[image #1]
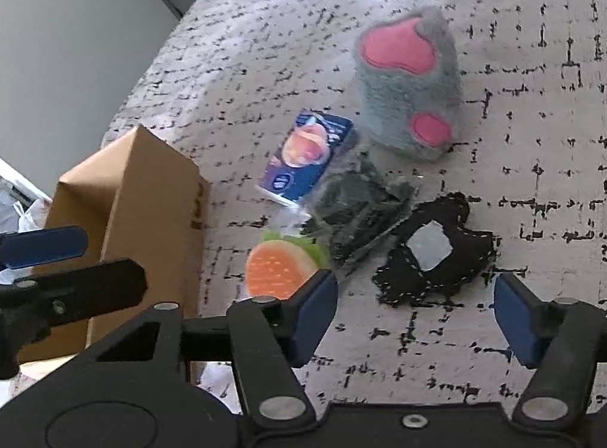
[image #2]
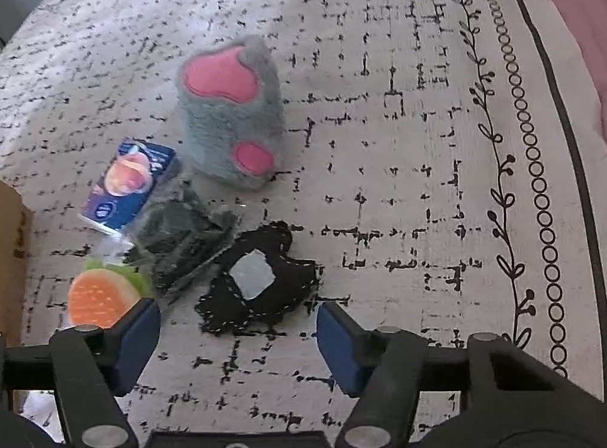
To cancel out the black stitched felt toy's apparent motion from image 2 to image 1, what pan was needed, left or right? right
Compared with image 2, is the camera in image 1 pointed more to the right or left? left
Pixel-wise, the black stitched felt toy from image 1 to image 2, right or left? left
